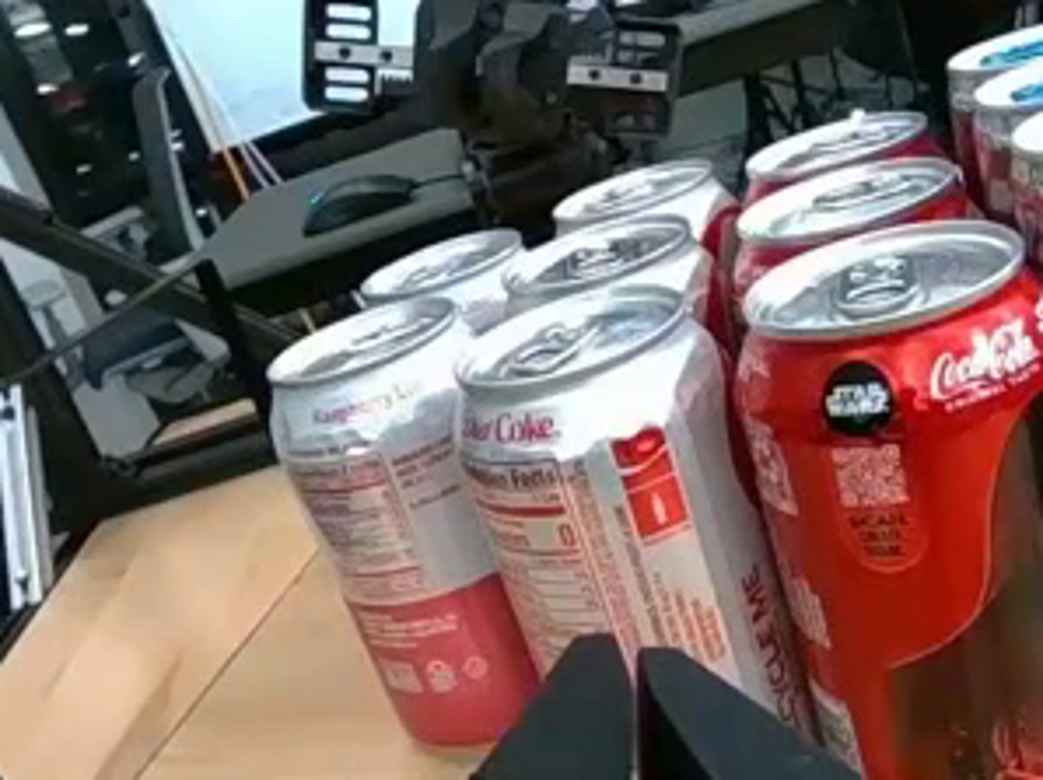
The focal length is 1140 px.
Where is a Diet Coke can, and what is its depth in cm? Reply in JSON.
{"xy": [365, 379], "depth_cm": 28.9}
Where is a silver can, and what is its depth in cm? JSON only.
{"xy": [460, 267], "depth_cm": 35.4}
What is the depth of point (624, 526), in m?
0.237
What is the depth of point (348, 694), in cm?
39.0
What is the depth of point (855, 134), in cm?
34.2
